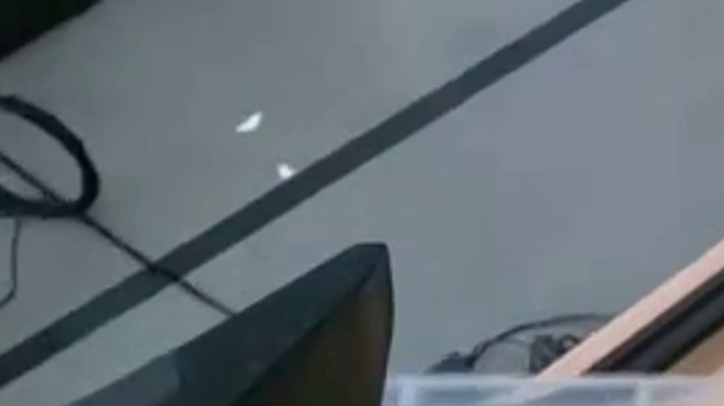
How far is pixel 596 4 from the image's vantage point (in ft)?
5.935

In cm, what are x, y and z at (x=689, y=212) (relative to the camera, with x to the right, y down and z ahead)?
(56.1, 2.0, 145.8)

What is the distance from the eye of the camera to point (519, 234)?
61.15 inches

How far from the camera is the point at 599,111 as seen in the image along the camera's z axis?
5.411 feet

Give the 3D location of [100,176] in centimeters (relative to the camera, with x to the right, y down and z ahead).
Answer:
(-51.9, -5.9, 197.8)

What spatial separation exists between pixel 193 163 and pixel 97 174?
179 mm

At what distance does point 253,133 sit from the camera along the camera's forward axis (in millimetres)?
1912

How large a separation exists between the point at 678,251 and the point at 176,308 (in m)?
0.894

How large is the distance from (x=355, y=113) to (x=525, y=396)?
61.38 inches

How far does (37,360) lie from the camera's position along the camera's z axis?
1745 millimetres

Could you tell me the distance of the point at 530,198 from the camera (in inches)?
62.46

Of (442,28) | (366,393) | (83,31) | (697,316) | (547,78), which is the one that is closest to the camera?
(366,393)

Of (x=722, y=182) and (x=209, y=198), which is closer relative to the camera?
(x=722, y=182)

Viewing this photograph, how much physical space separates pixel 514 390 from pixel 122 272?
1.562 m

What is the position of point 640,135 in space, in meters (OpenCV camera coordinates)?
(0.514, -0.122, 1.583)

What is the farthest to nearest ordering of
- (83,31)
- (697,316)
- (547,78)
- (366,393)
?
(83,31) → (547,78) → (697,316) → (366,393)

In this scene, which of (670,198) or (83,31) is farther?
(83,31)

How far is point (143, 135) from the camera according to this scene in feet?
6.593

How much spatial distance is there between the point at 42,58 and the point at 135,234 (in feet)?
2.179

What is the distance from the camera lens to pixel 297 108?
1.915 metres

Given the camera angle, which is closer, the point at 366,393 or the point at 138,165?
the point at 366,393

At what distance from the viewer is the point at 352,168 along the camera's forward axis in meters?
1.769

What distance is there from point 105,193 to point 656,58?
1142 millimetres
